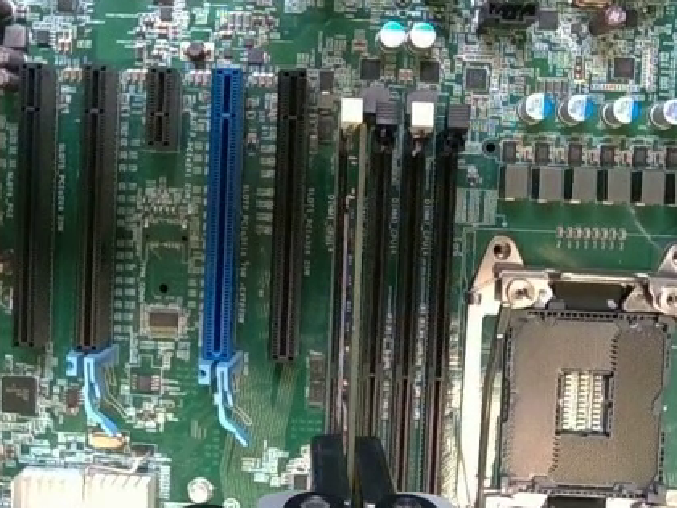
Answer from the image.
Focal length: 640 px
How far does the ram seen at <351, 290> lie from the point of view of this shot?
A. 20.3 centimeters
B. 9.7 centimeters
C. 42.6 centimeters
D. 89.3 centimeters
A
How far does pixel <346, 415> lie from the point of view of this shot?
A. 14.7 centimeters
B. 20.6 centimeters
B
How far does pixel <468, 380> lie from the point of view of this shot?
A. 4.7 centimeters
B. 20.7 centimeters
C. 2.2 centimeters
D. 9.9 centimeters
B
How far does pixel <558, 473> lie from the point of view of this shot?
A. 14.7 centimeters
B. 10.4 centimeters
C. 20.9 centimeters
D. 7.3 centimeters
C
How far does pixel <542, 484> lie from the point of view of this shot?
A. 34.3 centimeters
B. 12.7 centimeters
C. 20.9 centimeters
C
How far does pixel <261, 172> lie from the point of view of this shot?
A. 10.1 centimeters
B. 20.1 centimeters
B
